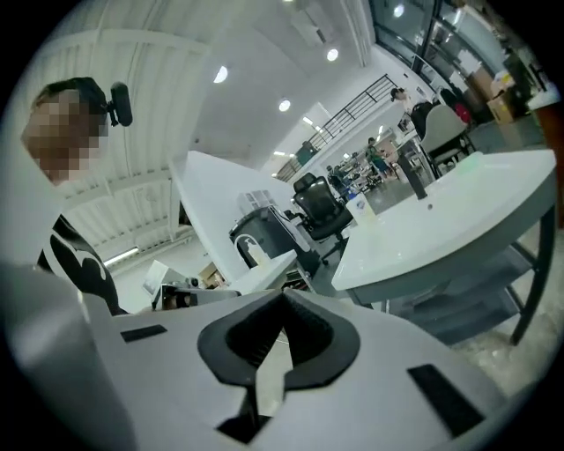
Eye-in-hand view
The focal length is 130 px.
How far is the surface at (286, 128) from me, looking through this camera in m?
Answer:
5.64 m
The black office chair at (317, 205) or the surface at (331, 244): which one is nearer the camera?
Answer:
the black office chair at (317, 205)
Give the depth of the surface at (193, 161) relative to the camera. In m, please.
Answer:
2.69 m
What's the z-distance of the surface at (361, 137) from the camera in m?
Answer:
4.54 m
